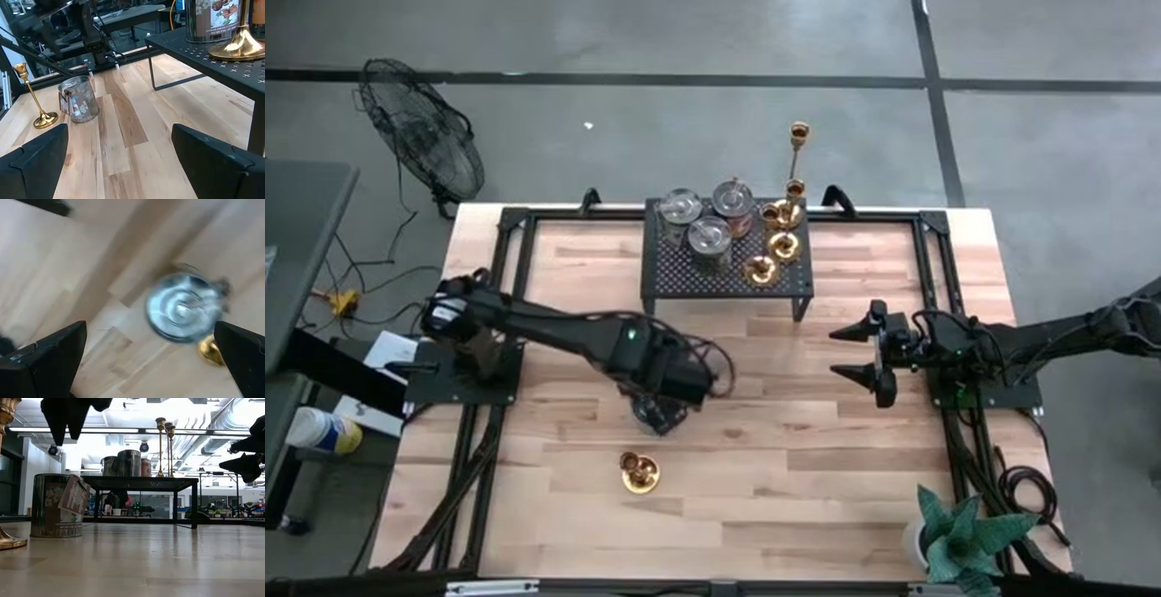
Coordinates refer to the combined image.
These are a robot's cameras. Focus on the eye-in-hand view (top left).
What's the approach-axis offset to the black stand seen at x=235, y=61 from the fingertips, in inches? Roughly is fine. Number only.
4
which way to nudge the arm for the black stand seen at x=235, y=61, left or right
right
